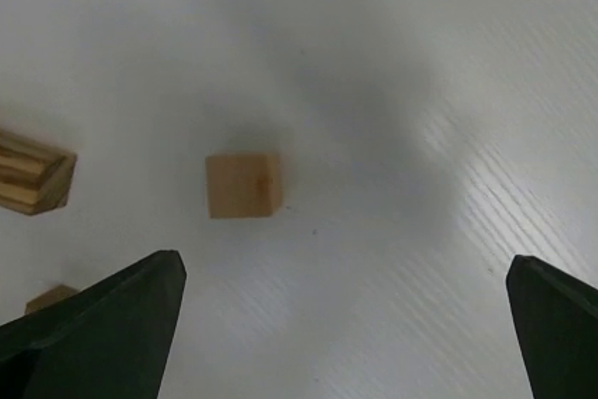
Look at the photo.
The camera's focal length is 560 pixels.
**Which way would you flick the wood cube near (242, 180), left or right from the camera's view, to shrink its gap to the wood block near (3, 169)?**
Left.

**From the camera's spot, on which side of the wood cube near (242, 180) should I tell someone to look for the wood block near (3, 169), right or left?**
Left.

